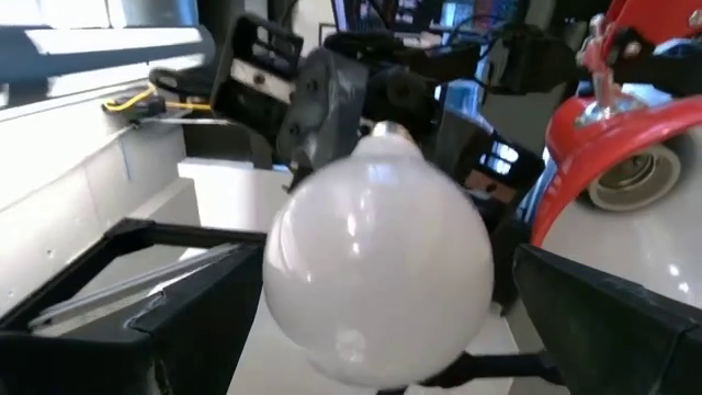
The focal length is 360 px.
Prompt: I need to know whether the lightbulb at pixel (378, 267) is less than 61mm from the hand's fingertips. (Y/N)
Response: Y

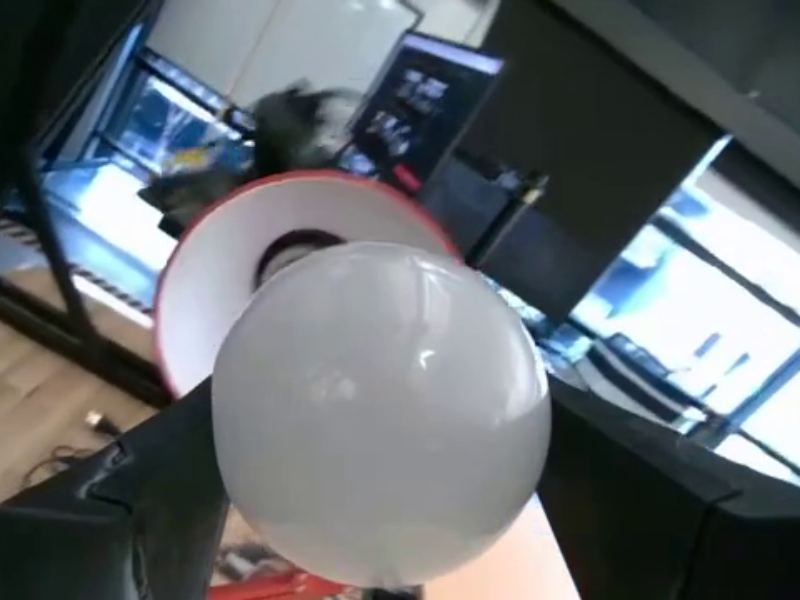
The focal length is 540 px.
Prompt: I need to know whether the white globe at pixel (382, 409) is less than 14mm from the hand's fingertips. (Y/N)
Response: N

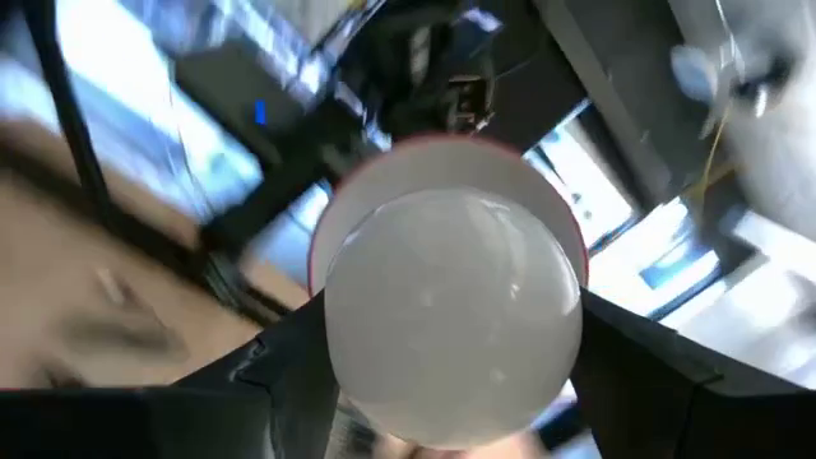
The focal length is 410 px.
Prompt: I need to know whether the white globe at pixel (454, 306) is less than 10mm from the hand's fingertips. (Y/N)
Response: N

